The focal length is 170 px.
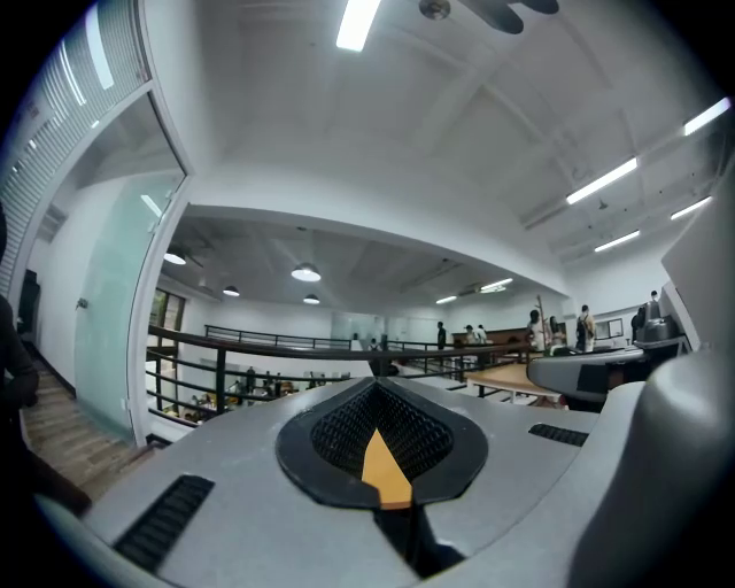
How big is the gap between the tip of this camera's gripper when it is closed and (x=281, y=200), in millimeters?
1761

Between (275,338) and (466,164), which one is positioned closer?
(466,164)

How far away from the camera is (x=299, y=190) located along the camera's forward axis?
1.462m

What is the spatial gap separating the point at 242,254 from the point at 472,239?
563.8cm

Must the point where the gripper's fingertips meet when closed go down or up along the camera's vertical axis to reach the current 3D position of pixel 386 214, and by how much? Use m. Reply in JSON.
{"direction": "up", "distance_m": 0.870}

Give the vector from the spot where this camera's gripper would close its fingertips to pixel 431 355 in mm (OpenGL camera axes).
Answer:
(532, -521, -1410)

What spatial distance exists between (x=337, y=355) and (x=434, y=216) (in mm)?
1855

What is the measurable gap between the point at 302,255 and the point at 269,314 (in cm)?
254.8

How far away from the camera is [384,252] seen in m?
4.659

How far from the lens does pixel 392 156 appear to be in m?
1.999

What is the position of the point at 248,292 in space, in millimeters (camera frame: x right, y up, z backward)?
(-4303, 45, -5303)

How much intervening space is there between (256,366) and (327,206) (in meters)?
6.165

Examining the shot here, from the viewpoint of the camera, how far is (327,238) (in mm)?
4128

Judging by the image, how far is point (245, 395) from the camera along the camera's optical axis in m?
1.028

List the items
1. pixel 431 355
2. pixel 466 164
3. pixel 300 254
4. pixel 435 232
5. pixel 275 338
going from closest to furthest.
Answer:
pixel 431 355, pixel 435 232, pixel 466 164, pixel 300 254, pixel 275 338

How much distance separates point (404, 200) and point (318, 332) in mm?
5224

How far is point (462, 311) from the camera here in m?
6.504

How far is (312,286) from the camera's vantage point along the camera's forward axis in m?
6.014

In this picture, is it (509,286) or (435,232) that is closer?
(435,232)

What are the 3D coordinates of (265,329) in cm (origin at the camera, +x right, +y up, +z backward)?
(-364.2, -121.1, -534.0)

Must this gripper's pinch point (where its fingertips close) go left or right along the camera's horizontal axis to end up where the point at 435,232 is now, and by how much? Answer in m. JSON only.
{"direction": "right", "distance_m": 0.706}

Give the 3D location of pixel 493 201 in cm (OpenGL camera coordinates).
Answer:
(221.8, 170.1, -262.3)

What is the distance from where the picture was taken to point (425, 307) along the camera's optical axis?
6.986 m

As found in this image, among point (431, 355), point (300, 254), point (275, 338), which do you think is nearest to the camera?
point (431, 355)

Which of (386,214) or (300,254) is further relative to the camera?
(300,254)

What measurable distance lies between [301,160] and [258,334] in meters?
5.569

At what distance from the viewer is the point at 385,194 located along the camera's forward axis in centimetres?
177.9
